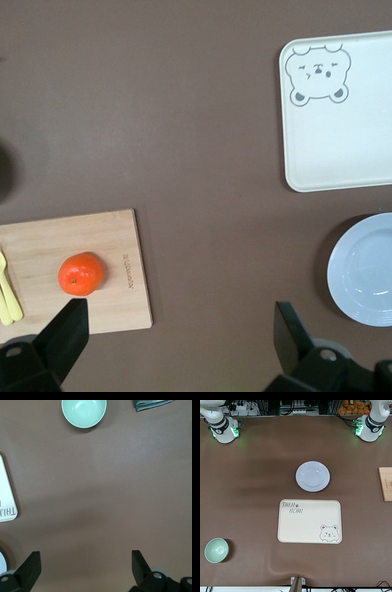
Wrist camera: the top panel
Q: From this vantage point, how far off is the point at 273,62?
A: 55.9 cm
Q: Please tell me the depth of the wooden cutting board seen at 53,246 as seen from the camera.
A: 60.4 cm
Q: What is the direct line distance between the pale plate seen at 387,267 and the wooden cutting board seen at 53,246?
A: 64.1 cm
